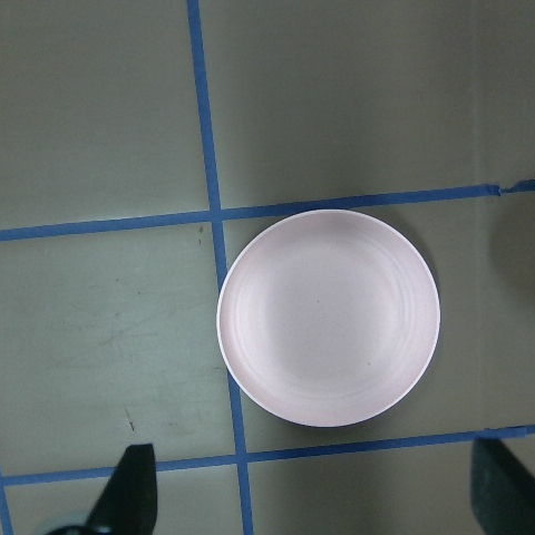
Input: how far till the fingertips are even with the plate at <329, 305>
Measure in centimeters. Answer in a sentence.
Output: Projected onto the approach axis, the distance from the fingertips to the plate at <329, 305> comes to 32.2 centimeters.
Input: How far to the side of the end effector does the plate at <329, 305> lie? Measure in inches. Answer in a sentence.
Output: With respect to the gripper tips, the lateral displacement of the plate at <329, 305> is 1.7 inches to the right.
